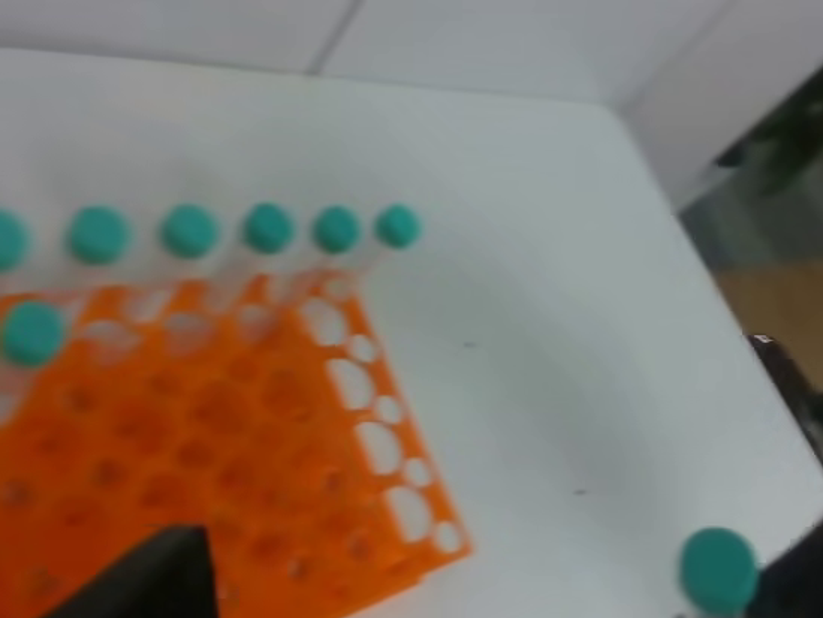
1. how much do we shift the wrist sideways to center the fingers on the teal-green cap at column 35, row 329
Answer in m.
Left: 0.159 m
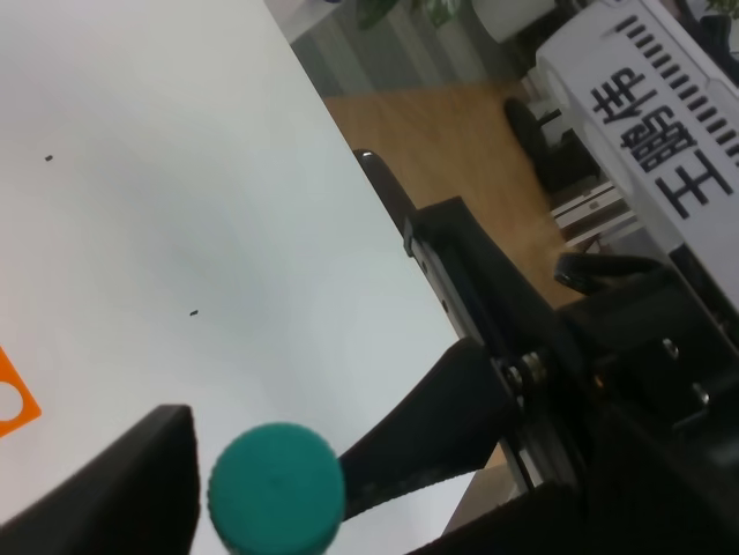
2. how much do we shift the wrist sideways to center the fingers on the teal-green cap at column 273, row 505
Answer in m.
Left: 0.017 m
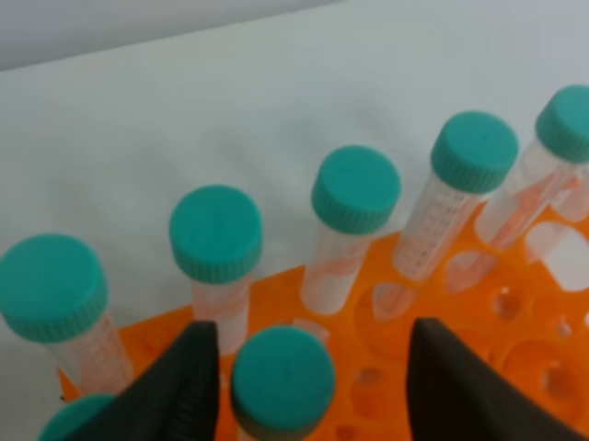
3. how much do we shift the wrist sideways to center the fingers on the teal-green cap at column 53, row 293
Answer in m.
Left: 0.053 m
